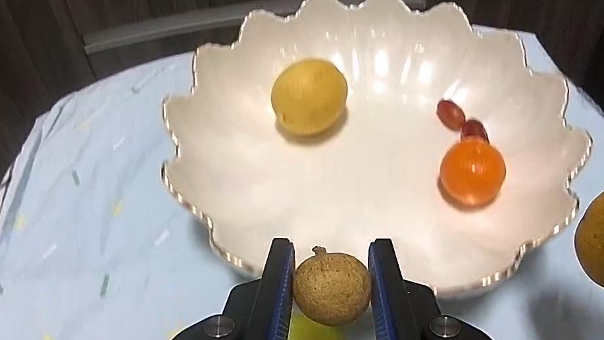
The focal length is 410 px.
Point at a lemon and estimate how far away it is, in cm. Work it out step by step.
Position in the image: (310, 103)
Opposite edges: (270, 100), (346, 100)
Size in pixels = 346 - 270 = 76 px
Real size ~ 5.6 cm
Depth = focal length * real size / size in pixels = 410 * 5.6 / 76 = 30.2 cm
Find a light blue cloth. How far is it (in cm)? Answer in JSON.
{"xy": [72, 228], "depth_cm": 25.8}
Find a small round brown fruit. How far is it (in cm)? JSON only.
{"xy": [333, 288], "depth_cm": 10.4}
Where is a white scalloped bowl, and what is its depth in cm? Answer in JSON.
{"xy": [547, 214], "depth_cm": 20.9}
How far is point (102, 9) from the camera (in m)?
0.541
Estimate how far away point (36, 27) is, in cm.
52.5
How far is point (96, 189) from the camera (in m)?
0.285
